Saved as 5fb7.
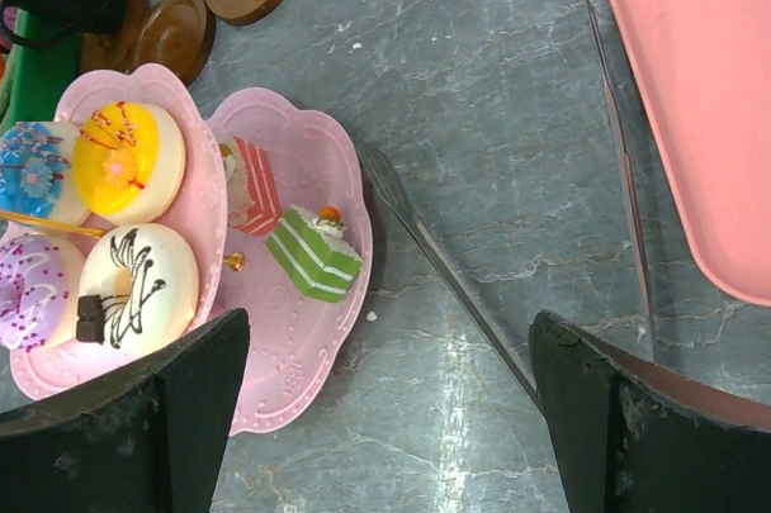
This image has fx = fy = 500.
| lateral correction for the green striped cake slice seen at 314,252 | 4.5 centimetres to the left. |
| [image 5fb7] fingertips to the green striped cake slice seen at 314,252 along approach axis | 11.5 centimetres. |
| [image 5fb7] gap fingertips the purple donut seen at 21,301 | 23.6 centimetres. |
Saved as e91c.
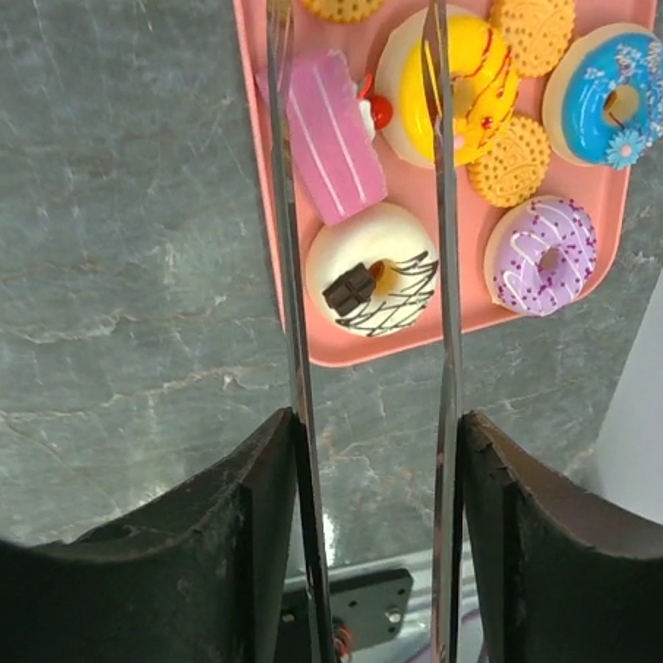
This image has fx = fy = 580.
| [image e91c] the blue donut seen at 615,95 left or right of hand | Right. |
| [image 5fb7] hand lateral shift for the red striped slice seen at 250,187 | 9.6 centimetres to the left. |
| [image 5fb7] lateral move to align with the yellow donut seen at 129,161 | 12.9 centimetres to the left. |
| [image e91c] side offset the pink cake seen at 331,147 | 1.9 centimetres to the left. |
